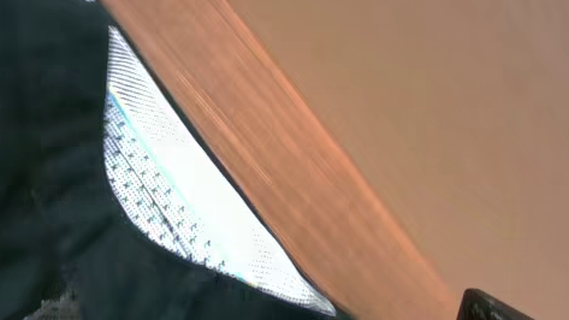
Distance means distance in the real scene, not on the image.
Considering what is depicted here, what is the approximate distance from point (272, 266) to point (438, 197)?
0.478 ft

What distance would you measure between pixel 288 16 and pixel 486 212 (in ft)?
0.68

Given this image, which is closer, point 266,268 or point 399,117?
point 266,268

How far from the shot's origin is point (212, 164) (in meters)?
0.24

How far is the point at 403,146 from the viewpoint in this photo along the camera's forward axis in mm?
298

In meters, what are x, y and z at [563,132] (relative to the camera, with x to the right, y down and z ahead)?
(0.169, -0.016, 0.239)

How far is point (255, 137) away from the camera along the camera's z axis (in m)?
0.28

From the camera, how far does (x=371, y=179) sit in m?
0.33

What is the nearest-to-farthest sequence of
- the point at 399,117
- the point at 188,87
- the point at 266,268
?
the point at 266,268 → the point at 188,87 → the point at 399,117

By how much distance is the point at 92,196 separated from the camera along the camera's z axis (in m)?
0.20

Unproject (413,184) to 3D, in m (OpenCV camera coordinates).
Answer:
(0.100, 0.019, 0.307)

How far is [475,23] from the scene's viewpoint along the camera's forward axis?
0.24 m

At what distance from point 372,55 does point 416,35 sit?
33 millimetres

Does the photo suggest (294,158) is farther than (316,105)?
No

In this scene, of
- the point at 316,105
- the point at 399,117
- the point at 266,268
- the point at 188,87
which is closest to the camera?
the point at 266,268

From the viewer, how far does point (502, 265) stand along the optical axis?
11.66 inches

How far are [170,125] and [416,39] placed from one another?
0.554 ft

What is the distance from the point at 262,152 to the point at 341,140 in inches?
3.12

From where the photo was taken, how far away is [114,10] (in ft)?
0.83

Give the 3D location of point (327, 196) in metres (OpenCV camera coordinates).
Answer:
(0.033, 0.028, 0.298)

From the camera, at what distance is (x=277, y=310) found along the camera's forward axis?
0.22m

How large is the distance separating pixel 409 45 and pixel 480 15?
0.147ft

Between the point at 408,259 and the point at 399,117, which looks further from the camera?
the point at 408,259
